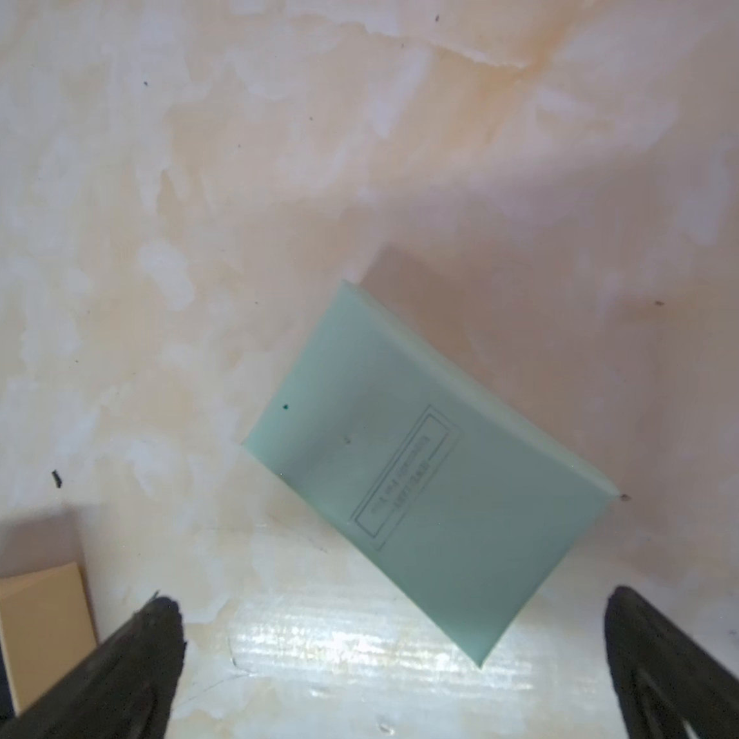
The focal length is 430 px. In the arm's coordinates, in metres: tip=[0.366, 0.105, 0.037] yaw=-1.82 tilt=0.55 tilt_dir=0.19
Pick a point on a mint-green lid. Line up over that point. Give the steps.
Mint-green lid: pixel (426, 482)
Where the gripper would land: (421, 568)
Gap right in the picture ≈ 0.001 m
Gap up in the picture ≈ 0.023 m
Picture right, in the arm's axes = (cos(yaw), sin(yaw)) = (cos(-1.82), sin(-1.82)) = (-0.247, -0.969)
Picture up, in the arm's axes = (-sin(yaw), cos(yaw)) = (0.969, -0.247)
Move = gap right × picture right + gap up × picture up = 0.001 × (-0.247, -0.969) + 0.023 × (0.969, -0.247) = (0.022, -0.007) m
Target = tip + move = (0.366, 0.105) + (0.022, -0.007) = (0.388, 0.098) m
Length of the move = √(0.022² + (-0.007)²) = 0.023 m
Lined up before the move (within 0.02 m)? 0.023 ≥ 0.02, so no
